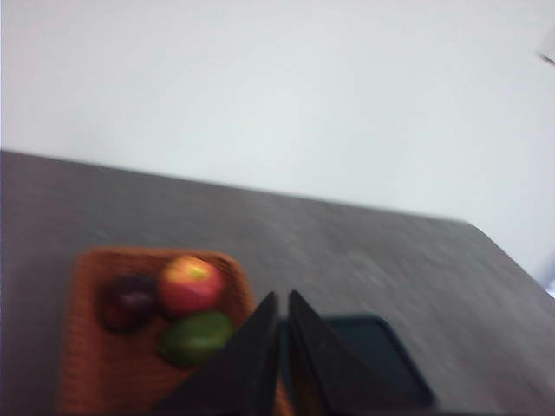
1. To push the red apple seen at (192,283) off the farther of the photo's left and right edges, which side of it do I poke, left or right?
left
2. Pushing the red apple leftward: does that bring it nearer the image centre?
no
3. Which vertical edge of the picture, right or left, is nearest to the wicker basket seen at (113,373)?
left
